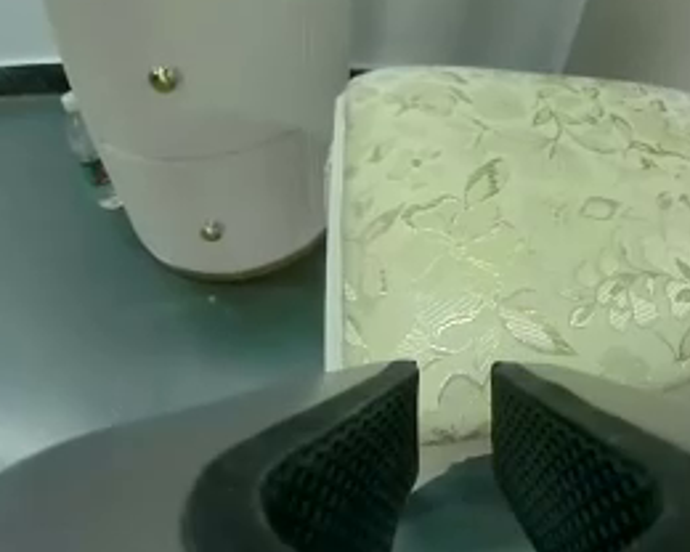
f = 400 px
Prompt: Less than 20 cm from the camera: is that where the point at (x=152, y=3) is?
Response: Nope

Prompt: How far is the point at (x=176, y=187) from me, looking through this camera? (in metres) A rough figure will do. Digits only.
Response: 0.47

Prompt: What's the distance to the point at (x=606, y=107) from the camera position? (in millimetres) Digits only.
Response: 214

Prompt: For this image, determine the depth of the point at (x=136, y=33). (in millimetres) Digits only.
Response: 309

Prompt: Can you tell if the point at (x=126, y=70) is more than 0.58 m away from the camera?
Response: Nope

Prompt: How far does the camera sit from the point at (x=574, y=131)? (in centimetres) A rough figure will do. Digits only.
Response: 20

